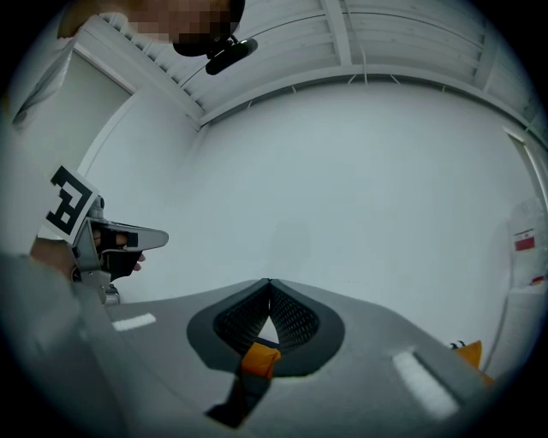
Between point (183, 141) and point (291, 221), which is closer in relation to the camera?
point (291, 221)

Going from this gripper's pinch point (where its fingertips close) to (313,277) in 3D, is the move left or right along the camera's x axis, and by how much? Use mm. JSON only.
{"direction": "right", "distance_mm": 188}

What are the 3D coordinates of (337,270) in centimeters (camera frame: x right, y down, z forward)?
(28.0, 23.8, 51.1)

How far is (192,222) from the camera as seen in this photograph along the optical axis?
3.273 feet

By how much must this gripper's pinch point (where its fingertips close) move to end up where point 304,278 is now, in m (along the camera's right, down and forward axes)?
(0.148, 0.234, 0.451)

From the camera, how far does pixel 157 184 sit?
107.5cm

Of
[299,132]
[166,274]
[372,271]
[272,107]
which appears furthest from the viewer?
[272,107]

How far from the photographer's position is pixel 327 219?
1.972 ft

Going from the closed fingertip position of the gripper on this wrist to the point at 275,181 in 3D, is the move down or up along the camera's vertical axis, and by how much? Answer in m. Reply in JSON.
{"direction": "up", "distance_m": 0.272}

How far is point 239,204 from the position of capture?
848mm

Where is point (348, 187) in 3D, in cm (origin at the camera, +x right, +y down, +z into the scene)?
(38.1, -14.9, 60.5)

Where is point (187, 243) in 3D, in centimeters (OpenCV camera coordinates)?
(-71.6, 22.2, 94.9)

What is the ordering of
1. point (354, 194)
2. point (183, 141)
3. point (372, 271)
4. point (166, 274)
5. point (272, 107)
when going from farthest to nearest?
point (183, 141), point (272, 107), point (166, 274), point (354, 194), point (372, 271)

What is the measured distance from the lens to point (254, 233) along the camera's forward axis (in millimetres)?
737

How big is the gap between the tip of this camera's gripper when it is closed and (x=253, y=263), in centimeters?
62.1

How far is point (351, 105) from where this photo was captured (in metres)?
0.745

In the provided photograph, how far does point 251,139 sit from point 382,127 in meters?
1.020

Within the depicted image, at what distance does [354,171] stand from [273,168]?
49.6 centimetres

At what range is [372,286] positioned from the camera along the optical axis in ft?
1.407

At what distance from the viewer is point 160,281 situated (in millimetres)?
969

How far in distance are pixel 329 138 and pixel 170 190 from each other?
1.627 metres

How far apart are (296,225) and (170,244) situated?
47.62 inches

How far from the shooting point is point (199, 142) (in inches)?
56.29

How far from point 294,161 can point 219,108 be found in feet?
4.434

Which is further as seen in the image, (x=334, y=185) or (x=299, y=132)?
(x=299, y=132)

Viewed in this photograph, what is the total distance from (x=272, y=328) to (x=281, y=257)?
37.6 cm

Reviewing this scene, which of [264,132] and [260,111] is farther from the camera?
[260,111]
